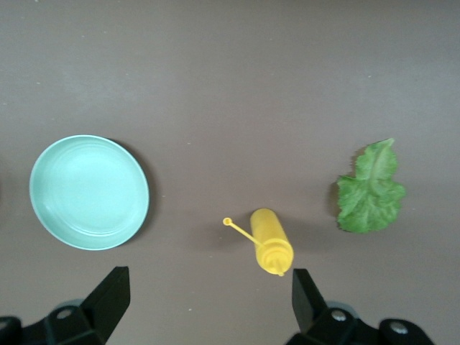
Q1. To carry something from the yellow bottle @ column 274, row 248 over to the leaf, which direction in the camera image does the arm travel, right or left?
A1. right

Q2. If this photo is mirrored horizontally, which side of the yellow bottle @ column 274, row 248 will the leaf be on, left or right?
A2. left

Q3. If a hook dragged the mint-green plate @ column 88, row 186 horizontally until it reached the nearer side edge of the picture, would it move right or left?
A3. left

